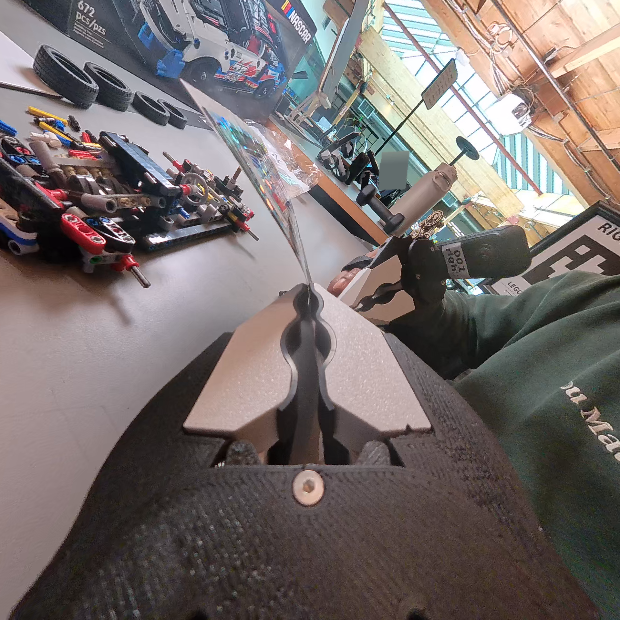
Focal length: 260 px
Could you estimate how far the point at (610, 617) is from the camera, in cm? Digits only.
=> 16.5
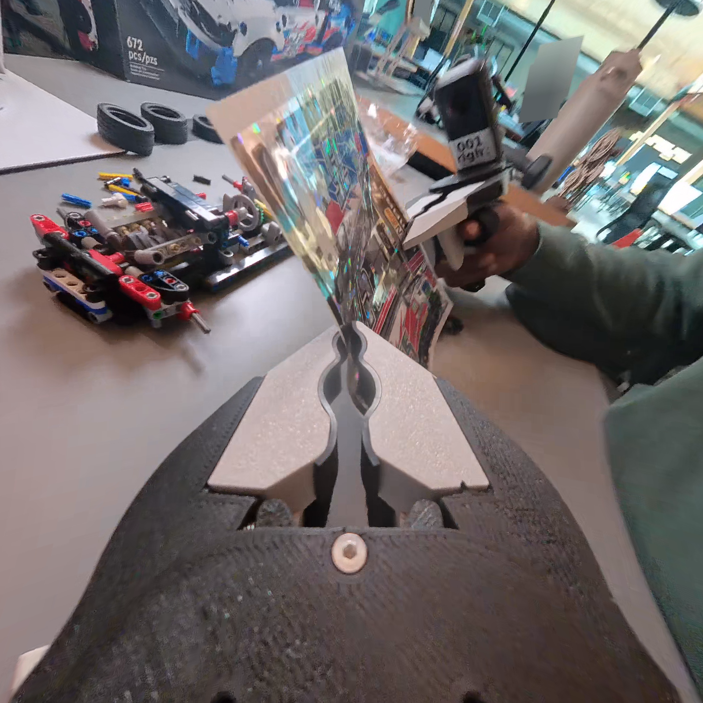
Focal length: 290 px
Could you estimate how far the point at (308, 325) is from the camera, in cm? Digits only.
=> 23.1
